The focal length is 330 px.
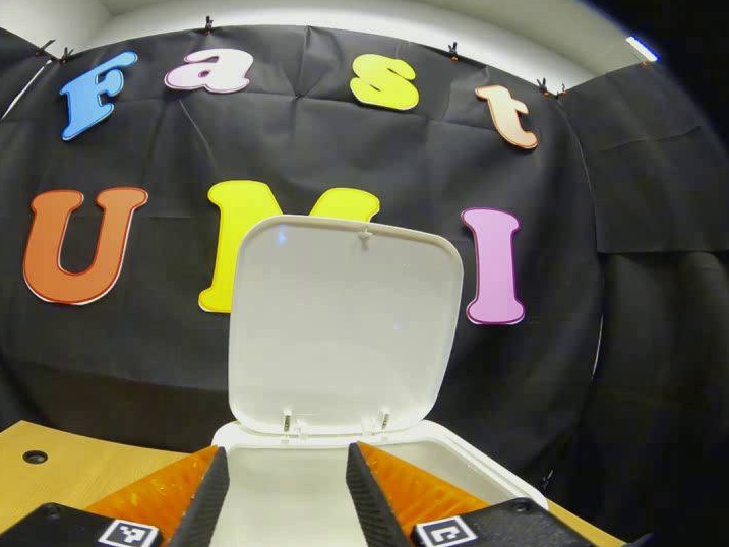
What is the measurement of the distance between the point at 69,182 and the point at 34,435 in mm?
627

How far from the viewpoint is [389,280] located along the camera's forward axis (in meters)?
0.250

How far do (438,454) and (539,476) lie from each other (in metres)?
0.788

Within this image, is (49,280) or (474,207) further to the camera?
(474,207)

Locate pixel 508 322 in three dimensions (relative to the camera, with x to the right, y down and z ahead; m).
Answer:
(0.334, 0.114, 0.683)

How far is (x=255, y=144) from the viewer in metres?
0.602

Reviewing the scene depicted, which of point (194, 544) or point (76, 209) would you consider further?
point (76, 209)

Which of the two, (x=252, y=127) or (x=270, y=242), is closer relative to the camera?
(x=270, y=242)

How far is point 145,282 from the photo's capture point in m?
0.493

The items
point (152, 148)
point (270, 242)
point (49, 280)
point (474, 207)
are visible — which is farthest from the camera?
point (474, 207)

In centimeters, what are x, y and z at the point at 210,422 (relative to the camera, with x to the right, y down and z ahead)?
(-27.1, 30.9, 48.6)

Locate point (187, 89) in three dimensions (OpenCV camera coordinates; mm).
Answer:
(-370, -513, 567)

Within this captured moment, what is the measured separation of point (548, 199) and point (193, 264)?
84.6 centimetres

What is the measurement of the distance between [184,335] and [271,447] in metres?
0.393

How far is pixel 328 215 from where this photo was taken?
2.024 ft

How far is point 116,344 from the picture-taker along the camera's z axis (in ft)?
1.481

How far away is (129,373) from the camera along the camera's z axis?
450 millimetres

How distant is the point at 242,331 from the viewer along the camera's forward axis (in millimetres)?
214

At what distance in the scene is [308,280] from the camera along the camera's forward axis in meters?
0.228

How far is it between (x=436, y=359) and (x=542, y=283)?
0.590 metres

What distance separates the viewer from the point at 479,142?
30.99 inches

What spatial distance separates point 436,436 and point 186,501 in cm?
22.3

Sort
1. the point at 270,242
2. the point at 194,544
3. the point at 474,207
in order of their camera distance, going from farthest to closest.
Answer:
1. the point at 474,207
2. the point at 270,242
3. the point at 194,544
